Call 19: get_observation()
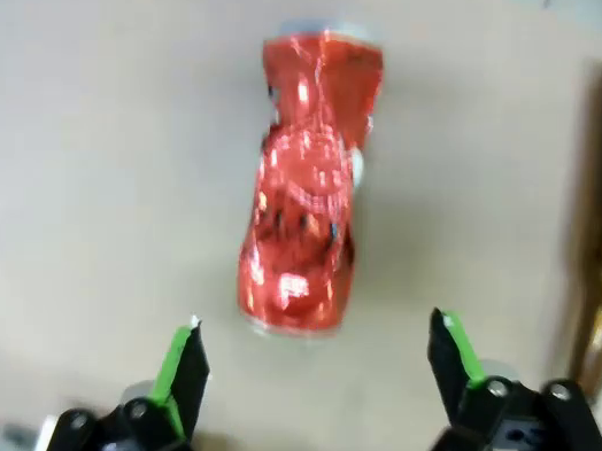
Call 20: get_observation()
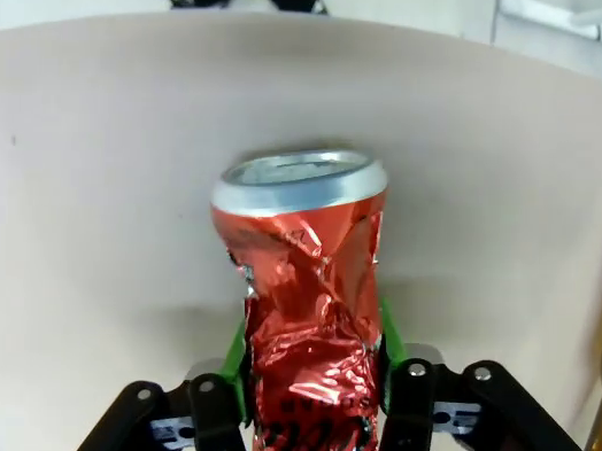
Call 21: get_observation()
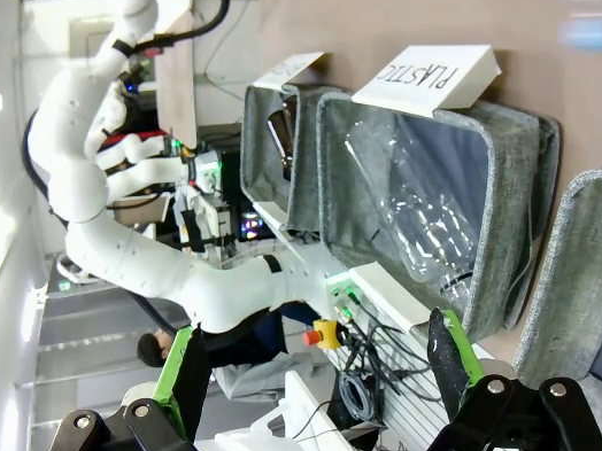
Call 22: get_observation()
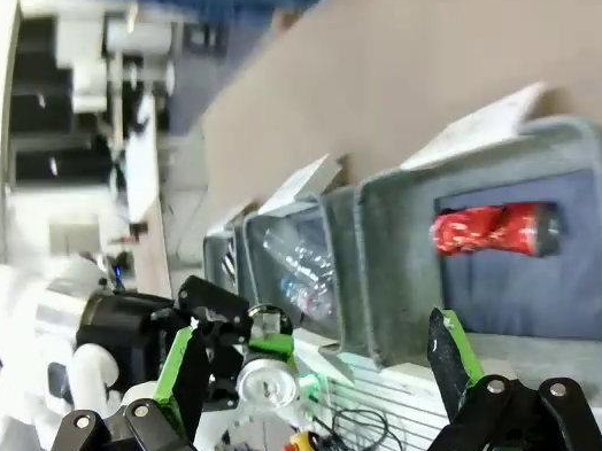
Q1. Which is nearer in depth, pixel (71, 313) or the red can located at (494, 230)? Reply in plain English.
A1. Comparing pixel (71, 313) with the red can located at (494, 230), the nearer to the camera is pixel (71, 313).

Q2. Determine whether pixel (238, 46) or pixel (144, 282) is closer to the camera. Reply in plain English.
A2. Between pixel (238, 46) and pixel (144, 282), the one more in the foreground is pixel (144, 282).

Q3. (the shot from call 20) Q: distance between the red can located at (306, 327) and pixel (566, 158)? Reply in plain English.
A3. Measured point to point, the red can located at (306, 327) and pixel (566, 158) are 125 mm apart.

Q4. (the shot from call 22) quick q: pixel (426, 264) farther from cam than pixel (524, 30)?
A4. Yep

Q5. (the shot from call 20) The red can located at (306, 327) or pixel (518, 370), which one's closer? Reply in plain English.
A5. For pixel (518, 370) versus the red can located at (306, 327), closer to the camera is the red can located at (306, 327).

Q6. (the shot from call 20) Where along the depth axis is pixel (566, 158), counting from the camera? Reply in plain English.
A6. The camera is separated from pixel (566, 158) by 145 mm.

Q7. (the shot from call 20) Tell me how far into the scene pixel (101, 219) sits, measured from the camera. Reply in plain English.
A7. Along the camera's viewing axis, pixel (101, 219) is 146 mm out.

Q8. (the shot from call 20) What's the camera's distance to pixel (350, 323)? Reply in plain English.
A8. Pixel (350, 323) has a depth from the camera of 110 mm.

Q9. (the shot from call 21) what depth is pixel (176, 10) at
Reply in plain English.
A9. The range from the camera to pixel (176, 10) is 1751 mm.

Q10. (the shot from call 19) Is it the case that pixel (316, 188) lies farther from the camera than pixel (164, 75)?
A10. Nope

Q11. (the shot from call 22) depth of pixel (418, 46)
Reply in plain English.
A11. Seen from the camera, pixel (418, 46) lies at a depth of 484 mm.

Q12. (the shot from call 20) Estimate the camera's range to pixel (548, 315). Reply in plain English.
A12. The depth of pixel (548, 315) is 163 mm.

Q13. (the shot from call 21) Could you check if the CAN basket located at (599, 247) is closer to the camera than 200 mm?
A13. Nope

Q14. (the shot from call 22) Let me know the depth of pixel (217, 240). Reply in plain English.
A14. The range from the camera to pixel (217, 240) is 1073 mm.

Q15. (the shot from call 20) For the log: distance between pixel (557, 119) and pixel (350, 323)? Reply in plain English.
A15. Pixel (557, 119) and pixel (350, 323) are 116 mm apart.

